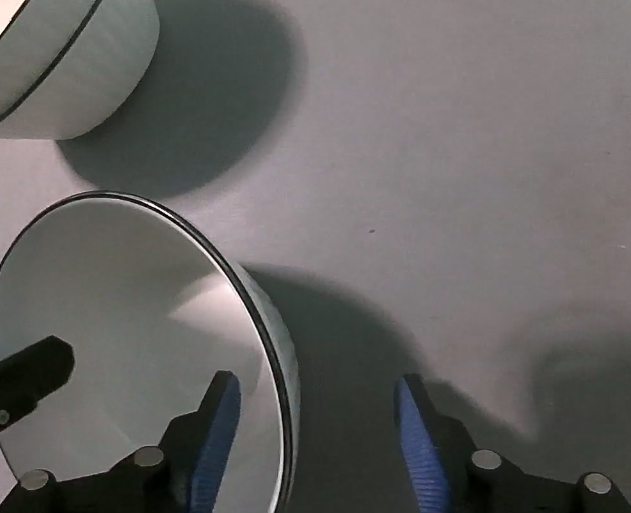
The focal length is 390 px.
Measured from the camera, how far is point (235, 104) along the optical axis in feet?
0.591

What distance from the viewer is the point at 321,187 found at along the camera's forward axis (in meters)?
0.170

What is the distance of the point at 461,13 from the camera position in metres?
0.163

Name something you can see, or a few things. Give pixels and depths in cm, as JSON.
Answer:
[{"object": "bowl", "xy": [136, 369], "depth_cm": 17.1}]

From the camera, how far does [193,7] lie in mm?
190

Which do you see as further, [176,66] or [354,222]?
[176,66]

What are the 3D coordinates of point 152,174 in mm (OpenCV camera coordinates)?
(-82, -43, 186)

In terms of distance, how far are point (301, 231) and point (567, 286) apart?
12.1 centimetres

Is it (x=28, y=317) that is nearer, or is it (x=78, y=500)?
(x=78, y=500)

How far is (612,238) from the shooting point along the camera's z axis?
0.144 m

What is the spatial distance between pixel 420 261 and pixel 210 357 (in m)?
0.101

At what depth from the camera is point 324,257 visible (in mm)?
167

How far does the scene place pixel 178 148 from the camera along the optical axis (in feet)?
0.603

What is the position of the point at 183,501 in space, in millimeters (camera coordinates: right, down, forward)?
(-26, 48, 64)

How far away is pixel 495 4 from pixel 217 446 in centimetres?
22.8

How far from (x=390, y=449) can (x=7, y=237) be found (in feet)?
0.862

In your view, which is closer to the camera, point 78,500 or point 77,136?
point 78,500

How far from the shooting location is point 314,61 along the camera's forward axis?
0.175 metres
